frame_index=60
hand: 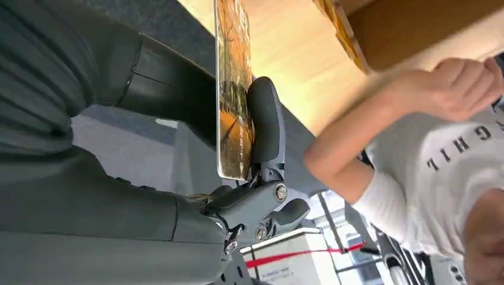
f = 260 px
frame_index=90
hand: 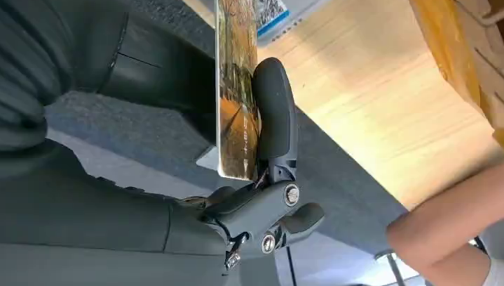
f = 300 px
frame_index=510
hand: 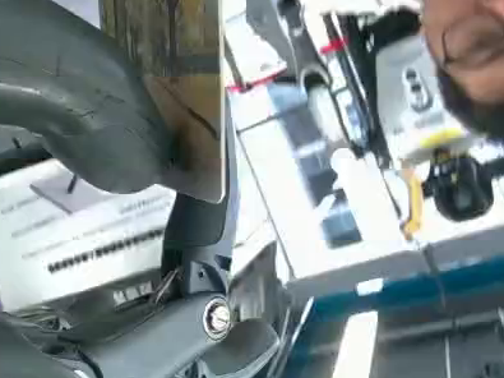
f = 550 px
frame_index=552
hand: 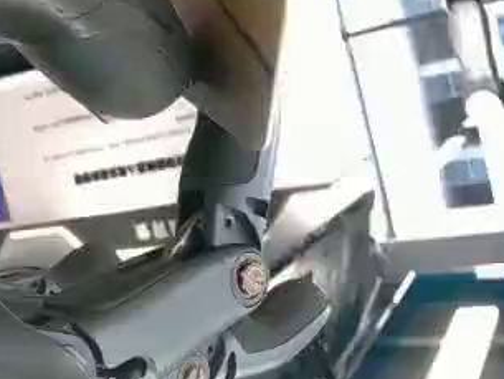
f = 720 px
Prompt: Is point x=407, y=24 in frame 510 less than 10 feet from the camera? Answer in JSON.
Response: {"answer": true}

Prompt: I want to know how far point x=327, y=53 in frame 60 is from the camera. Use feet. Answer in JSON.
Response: {"answer_ft": 1.1}

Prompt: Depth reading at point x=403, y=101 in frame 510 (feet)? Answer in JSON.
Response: {"answer_ft": 5.8}

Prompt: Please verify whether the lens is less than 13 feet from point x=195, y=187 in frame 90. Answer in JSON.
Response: {"answer": true}

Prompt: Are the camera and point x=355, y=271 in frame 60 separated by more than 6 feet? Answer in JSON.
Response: {"answer": true}

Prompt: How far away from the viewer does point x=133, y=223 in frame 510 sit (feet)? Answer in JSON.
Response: {"answer_ft": 17.0}

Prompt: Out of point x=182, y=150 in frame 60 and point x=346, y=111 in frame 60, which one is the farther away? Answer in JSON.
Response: {"answer": "point x=182, y=150 in frame 60"}

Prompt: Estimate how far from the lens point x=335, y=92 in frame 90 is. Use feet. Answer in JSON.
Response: {"answer_ft": 0.8}

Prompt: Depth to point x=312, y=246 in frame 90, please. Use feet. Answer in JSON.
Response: {"answer_ft": 9.5}

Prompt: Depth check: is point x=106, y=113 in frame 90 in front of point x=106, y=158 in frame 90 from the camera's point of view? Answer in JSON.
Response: {"answer": true}

